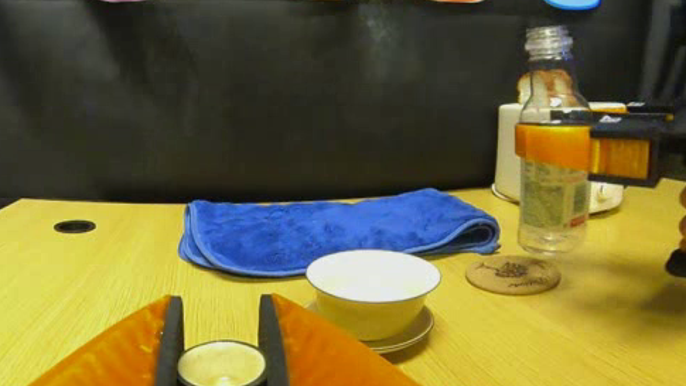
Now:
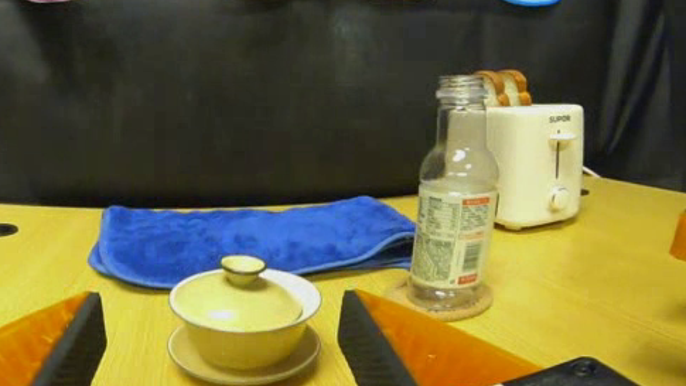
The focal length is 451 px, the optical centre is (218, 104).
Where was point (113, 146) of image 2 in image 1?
[186, 143]
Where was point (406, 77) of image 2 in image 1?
[463, 76]
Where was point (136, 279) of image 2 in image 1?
[238, 268]
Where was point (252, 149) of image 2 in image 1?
[320, 145]
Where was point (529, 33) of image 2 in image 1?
[572, 35]
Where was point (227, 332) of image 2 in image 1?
[368, 305]
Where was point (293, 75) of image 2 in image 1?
[360, 75]
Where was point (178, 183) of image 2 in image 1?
[248, 178]
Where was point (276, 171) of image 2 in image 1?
[342, 167]
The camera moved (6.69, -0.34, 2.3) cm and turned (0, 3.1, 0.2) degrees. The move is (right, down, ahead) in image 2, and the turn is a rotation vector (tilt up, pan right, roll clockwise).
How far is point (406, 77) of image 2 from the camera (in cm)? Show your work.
Same point in image 1: (463, 76)
Lens distortion: too large to triangulate
Estimated depth ≈ 61.5 cm
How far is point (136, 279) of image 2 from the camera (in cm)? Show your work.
Same point in image 1: (238, 268)
Lens distortion: too large to triangulate
Estimated depth ≈ 34.8 cm
